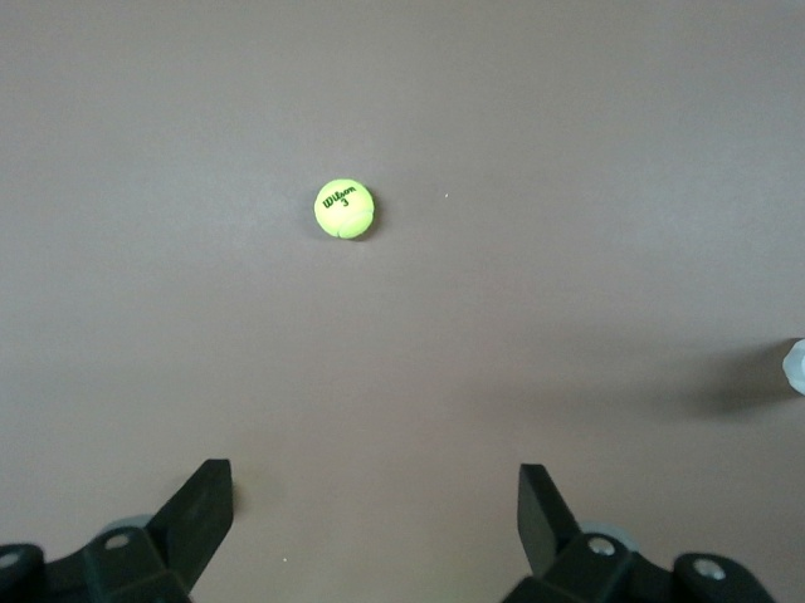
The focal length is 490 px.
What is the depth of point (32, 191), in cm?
63.0
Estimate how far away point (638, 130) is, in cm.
58.0
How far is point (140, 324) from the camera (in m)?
0.64
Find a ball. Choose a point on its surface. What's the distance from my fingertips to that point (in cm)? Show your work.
Where the fingertips would meet: at (375, 490), depth ~ 16.4 cm
Ball: at (345, 206), depth ~ 55.4 cm
Forward = object depth - fingertip depth = 55.4 - 16.4 = 39.0 cm
Right of the fingertips ~ -5.9 cm
Down from the fingertips ~ -17.6 cm
Straight-line distance = sqrt(forward**2 + right**2 + down**2) = sqrt(39.0**2 + (-5.9)**2 + (-17.6)**2) = 43.2 cm
